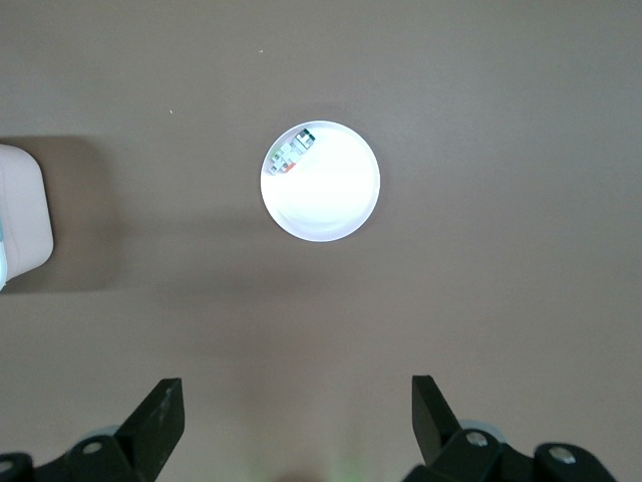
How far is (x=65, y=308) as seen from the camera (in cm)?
66.7

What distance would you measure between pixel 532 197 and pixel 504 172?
6.2 cm

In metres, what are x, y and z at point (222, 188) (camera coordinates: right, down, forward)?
(-0.162, -0.087, 0.621)

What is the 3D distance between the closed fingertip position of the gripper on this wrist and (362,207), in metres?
0.47

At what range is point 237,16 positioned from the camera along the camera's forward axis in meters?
0.57

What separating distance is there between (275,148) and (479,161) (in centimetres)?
31.7

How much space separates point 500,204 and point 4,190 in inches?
28.32

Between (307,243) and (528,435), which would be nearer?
(307,243)

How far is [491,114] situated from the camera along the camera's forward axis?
0.59 m

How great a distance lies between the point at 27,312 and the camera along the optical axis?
67.0 centimetres

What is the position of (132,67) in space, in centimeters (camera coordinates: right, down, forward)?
(-29.1, -26.7, 58.9)

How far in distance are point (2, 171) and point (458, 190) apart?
2.158ft

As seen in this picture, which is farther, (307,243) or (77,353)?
(77,353)

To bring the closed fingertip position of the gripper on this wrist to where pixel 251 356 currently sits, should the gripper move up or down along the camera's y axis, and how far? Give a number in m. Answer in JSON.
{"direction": "down", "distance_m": 0.139}

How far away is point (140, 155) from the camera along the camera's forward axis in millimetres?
614

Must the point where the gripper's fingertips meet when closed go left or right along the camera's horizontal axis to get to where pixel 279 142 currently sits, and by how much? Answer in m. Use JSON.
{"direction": "left", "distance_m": 0.056}

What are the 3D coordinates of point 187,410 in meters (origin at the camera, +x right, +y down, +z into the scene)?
(-0.246, 0.303, 0.698)

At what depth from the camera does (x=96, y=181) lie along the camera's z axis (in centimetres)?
62.3

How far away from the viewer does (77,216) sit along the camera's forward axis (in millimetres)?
635

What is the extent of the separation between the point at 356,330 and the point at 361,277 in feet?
0.31

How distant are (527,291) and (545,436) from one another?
0.28 meters

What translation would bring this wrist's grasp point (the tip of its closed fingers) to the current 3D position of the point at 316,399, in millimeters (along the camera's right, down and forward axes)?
(-1, 218, 524)

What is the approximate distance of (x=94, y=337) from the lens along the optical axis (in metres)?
0.68

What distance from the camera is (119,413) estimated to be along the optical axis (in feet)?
2.31

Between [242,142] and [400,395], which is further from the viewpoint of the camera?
[400,395]
